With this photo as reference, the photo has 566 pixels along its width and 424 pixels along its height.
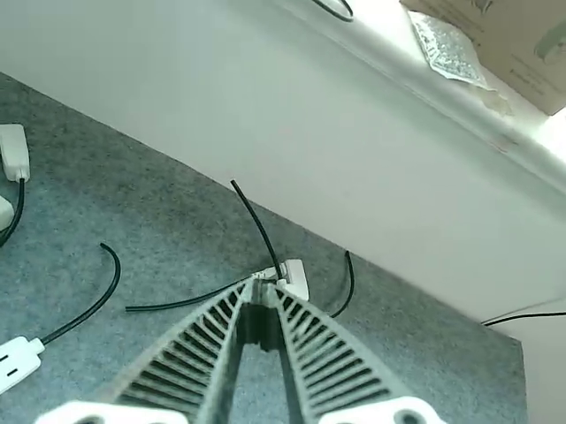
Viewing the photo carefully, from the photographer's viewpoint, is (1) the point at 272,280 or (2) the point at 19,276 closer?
(2) the point at 19,276

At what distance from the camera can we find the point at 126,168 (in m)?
0.447

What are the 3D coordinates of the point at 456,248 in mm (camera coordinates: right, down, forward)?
(201, 44, 491)

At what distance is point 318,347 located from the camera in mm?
99

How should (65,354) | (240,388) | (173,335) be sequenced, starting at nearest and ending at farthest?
(173,335) → (65,354) → (240,388)

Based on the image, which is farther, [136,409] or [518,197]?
[518,197]

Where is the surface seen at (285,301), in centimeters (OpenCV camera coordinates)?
(-0.2, 2.7, 12.0)

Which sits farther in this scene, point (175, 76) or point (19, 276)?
point (175, 76)

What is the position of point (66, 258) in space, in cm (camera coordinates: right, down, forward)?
(-20.8, 4.2, 36.8)

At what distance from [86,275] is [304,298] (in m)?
0.213

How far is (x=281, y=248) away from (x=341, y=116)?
0.183m

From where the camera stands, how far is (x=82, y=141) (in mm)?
439

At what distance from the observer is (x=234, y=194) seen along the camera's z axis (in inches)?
19.58

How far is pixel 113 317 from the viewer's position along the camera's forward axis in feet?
1.181

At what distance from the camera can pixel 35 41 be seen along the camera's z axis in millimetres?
397

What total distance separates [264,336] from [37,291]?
0.307 meters

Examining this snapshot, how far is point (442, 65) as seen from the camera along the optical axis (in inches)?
11.72

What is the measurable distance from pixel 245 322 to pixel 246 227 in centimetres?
36.5

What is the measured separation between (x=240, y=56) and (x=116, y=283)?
9.07 inches

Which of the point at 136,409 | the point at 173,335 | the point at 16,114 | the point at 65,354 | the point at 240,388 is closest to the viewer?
the point at 136,409

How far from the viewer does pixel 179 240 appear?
0.430 m

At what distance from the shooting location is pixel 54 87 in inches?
17.24

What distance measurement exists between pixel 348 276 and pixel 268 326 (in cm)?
40.5
